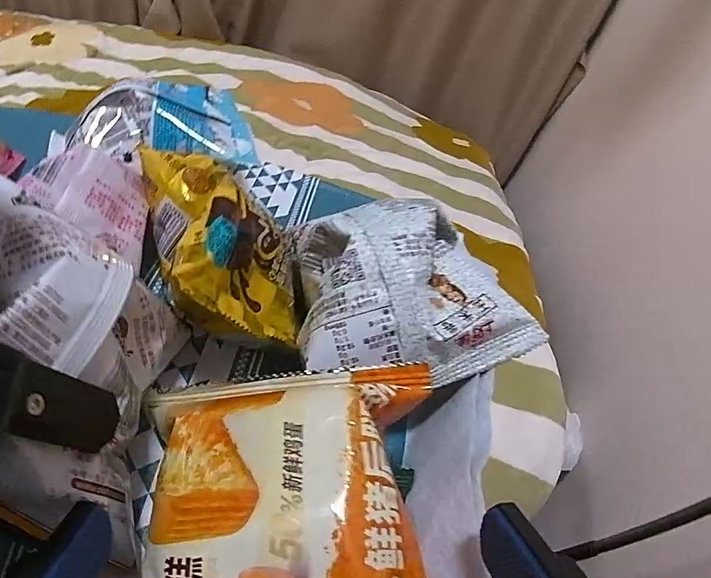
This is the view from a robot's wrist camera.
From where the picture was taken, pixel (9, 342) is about 3.4 in away.
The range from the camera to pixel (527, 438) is 18.2 in.
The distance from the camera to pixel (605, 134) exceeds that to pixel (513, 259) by 5.7 in.
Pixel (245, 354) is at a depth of 7.4 in.
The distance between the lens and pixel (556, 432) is 19.1 in.
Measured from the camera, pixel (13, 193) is 4.5 in away.
